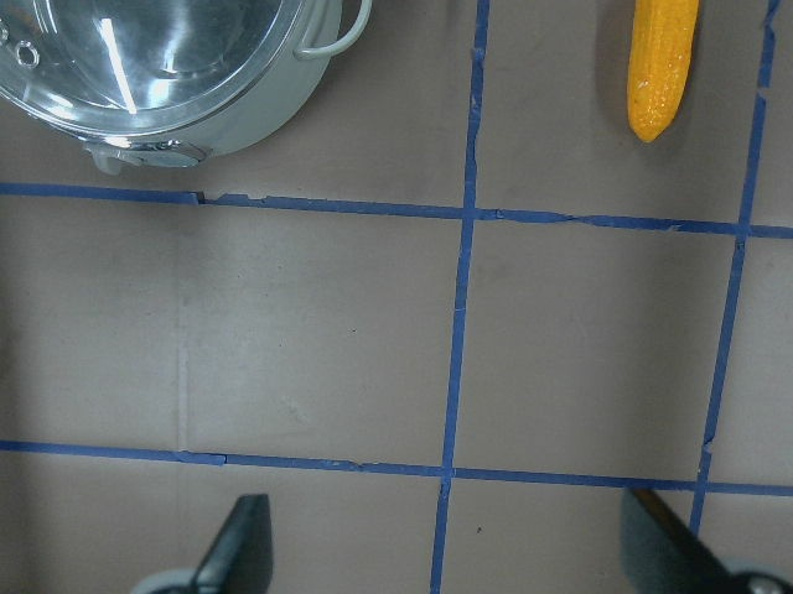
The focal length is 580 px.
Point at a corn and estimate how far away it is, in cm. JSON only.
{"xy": [664, 24], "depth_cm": 43.0}
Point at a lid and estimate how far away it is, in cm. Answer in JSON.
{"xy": [97, 67], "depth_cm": 39.9}
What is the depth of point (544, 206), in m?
0.490
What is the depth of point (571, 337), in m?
0.510
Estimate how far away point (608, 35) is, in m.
0.467
